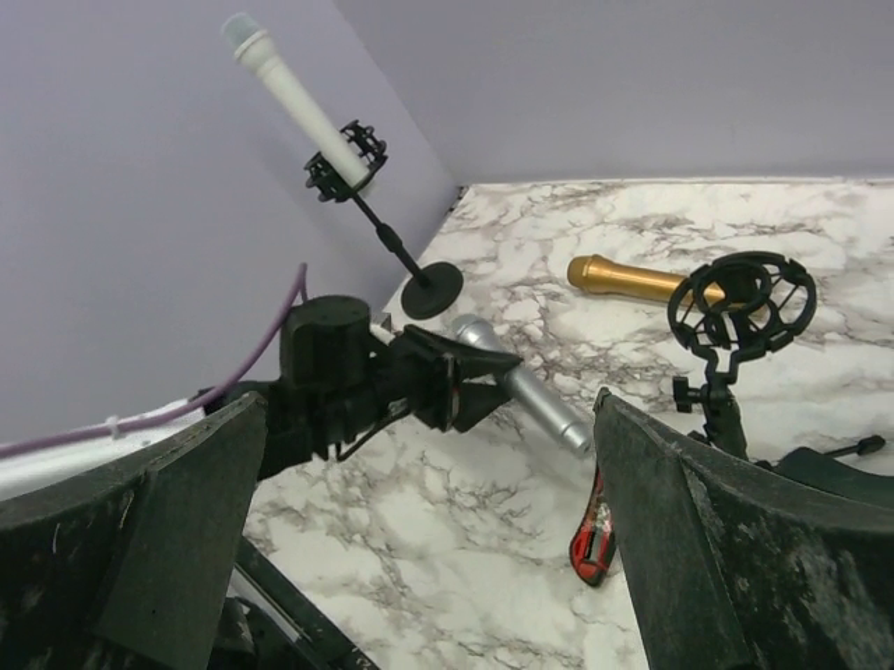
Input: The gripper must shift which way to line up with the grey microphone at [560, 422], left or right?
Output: right
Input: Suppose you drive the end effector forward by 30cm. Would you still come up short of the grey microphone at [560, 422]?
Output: no
